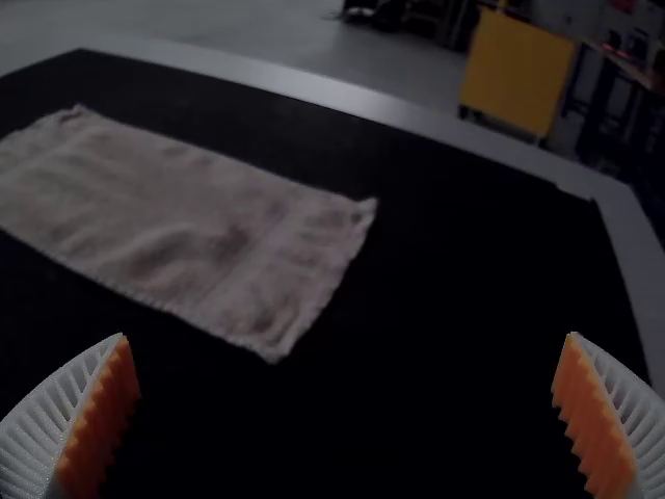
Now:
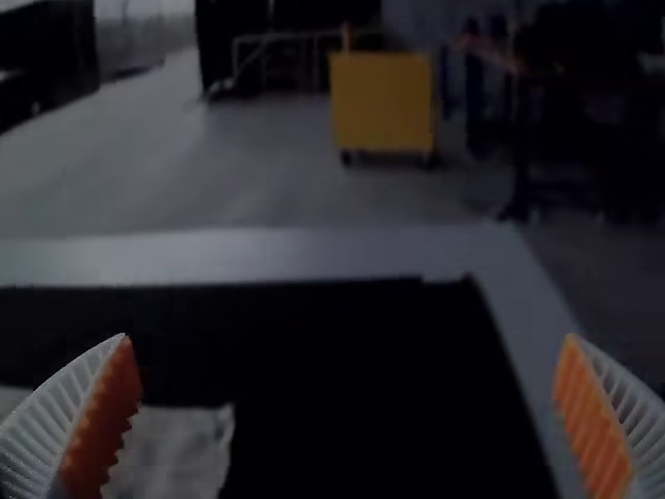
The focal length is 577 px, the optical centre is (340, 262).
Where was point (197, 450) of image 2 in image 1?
[332, 223]
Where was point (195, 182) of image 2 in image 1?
hidden
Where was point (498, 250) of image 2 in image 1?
[620, 196]
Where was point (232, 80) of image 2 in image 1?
[373, 9]
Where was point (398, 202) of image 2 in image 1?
hidden
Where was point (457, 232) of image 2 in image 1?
[587, 170]
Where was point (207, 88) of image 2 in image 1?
[346, 9]
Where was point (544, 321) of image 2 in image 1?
[655, 259]
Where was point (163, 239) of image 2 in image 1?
[313, 77]
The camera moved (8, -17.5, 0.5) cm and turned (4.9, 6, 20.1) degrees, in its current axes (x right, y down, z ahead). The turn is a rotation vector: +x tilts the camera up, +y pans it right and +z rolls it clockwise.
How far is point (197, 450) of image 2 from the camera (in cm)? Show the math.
In image 1: (332, 223)
Lens distortion: too large to triangulate
Depth by eye ≈ 56.1 cm
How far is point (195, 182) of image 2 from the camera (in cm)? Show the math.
In image 1: hidden, so can't triangulate
Depth by eye ≈ 389.3 cm
